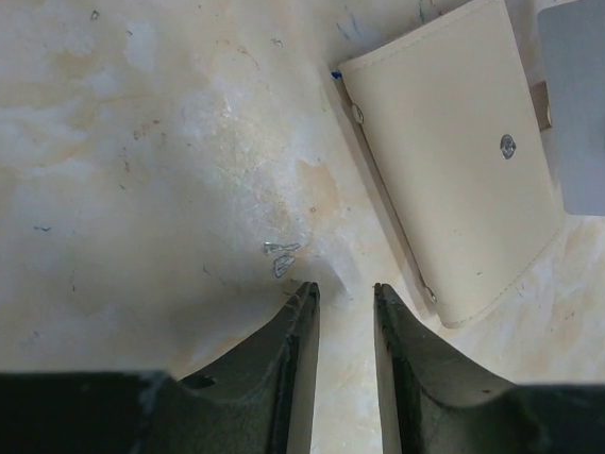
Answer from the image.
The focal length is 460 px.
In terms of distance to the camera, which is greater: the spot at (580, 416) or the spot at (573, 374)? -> spot at (573, 374)
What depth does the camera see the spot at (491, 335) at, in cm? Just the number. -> 19.9
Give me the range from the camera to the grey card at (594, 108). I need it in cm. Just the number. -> 16.0
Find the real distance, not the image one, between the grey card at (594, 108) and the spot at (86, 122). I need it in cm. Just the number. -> 16.8
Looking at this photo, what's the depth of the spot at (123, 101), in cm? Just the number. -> 12.4
